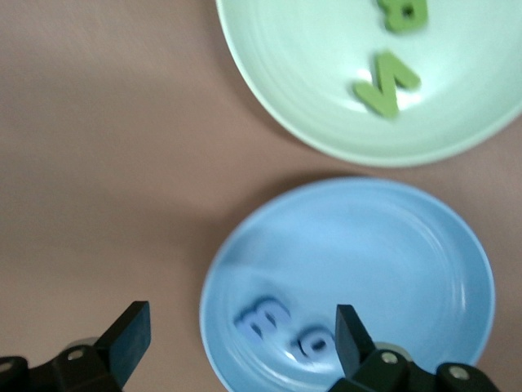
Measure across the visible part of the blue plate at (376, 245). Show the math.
True size: about 18.8 cm
Edges: (200, 309), (486, 256)
Size in pixels = sqrt((486 - 200)^2 + (309 - 256)^2) = 291 px
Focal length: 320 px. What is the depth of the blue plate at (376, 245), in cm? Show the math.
Depth = focal length * true size / size in pixels = 320 * 18.8 / 291 = 20.7 cm
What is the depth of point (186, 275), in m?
0.230
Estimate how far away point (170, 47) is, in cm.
19.1
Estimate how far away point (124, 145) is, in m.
0.206
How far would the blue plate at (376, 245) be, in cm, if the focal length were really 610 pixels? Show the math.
Depth = focal length * true size / size in pixels = 610 * 18.8 / 291 = 39.4 cm
